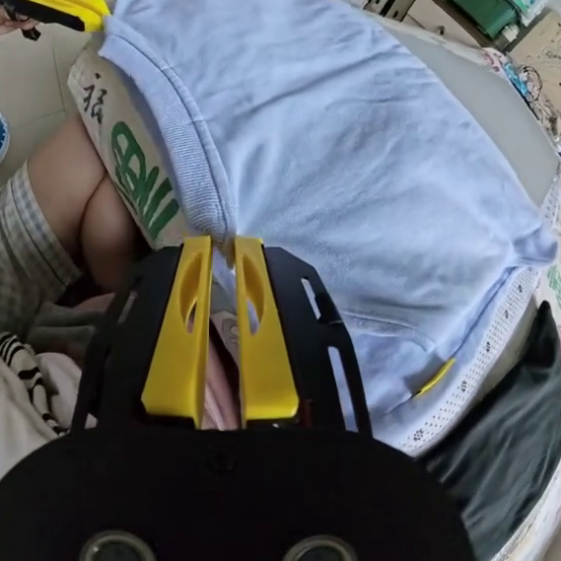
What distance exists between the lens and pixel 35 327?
0.322 m

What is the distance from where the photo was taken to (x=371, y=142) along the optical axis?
0.249 m

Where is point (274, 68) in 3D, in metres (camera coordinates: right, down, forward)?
(0.003, -0.221, 0.240)

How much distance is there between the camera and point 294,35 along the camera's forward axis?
0.856 ft

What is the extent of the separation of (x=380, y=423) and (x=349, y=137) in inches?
10.12

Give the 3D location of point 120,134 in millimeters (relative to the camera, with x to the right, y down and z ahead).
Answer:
(-205, -190, 289)

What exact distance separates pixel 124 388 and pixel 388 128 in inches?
12.40

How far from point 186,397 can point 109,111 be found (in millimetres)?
391

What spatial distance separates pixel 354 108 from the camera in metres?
0.259

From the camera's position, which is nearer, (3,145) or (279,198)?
(279,198)

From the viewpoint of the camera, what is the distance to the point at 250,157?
216mm

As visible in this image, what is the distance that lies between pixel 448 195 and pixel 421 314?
0.131 m

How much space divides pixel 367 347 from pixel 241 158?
0.187 meters

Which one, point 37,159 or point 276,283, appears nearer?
point 276,283

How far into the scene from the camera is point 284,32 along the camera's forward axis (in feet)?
0.845

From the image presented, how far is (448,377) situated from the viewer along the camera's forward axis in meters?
0.235

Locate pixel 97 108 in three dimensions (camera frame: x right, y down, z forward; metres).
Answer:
(-0.261, -0.249, 0.293)

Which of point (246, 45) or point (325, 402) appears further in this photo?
point (246, 45)

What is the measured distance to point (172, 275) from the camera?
9.3 centimetres

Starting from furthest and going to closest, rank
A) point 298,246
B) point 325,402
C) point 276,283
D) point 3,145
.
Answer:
point 3,145 → point 298,246 → point 276,283 → point 325,402

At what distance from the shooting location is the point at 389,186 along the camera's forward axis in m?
0.243

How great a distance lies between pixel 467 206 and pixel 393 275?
0.140 m

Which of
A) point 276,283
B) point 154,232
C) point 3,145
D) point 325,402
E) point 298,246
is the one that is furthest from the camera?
point 3,145
